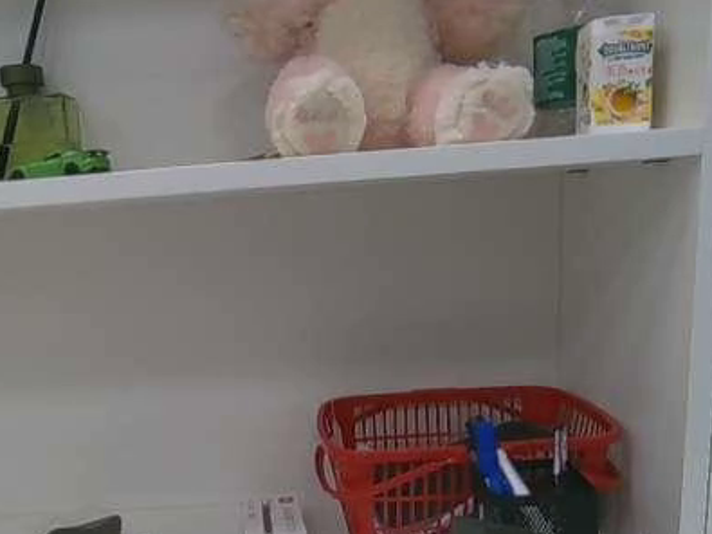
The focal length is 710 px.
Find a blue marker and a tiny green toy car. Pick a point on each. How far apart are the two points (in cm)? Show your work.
Blue marker: at (487, 459), depth: about 53.1 cm
Tiny green toy car: at (60, 165), depth: about 53.0 cm
Gap across the image: about 38.8 cm
Depth gap = 53.1 - 53.0 = 0.1 cm
Distance = sqrt(gap across the image^2 + depth gap^2) = sqrt(38.8^2 + 0.1^2) = 38.8 cm
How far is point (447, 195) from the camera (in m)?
0.700
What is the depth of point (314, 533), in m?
0.697
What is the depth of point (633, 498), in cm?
58.7
